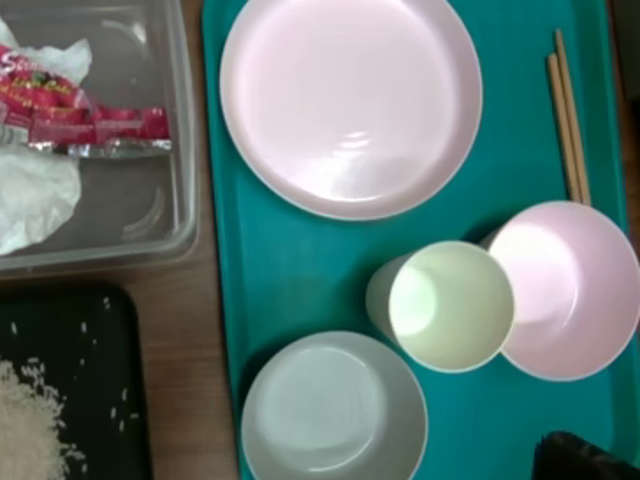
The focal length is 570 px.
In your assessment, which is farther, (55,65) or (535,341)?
(535,341)

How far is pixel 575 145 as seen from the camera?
45.2cm

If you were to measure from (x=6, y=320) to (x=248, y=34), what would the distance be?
0.26 metres

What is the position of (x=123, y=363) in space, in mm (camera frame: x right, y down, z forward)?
(-134, 84, 379)

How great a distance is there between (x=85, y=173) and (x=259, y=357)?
0.573ft

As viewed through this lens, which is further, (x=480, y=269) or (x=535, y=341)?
(x=535, y=341)

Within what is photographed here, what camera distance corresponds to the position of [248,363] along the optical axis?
0.39 metres

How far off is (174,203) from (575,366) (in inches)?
11.69

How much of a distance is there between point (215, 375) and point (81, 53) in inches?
9.30

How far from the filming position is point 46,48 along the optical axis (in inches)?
14.18

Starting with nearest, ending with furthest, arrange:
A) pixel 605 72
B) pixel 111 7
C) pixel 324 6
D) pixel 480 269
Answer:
pixel 480 269 < pixel 111 7 < pixel 324 6 < pixel 605 72

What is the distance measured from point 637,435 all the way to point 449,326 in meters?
0.18

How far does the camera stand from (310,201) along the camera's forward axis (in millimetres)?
398

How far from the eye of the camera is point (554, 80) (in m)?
0.45

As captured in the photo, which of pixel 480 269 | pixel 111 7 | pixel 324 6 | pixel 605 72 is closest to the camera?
pixel 480 269

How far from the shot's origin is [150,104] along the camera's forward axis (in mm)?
387

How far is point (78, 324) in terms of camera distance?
373 millimetres

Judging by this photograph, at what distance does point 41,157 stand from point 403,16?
10.72 inches

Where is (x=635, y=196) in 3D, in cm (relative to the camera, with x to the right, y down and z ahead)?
(24.4, -3.4, 47.0)

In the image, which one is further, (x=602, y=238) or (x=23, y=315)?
(x=602, y=238)

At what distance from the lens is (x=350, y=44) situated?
0.42 metres

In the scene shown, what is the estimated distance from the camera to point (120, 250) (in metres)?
0.30

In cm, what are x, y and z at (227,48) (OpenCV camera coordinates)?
(-6.3, -12.9, 38.2)
